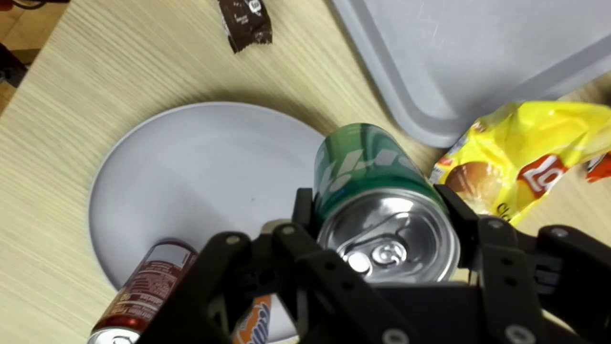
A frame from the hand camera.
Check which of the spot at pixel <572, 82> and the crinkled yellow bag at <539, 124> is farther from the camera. The spot at pixel <572, 82>
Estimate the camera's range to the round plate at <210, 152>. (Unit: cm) Roughly 30.5 centimetres
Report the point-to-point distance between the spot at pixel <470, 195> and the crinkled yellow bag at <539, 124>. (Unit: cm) Roughly 7.7 centimetres
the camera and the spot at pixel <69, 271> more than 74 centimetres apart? No
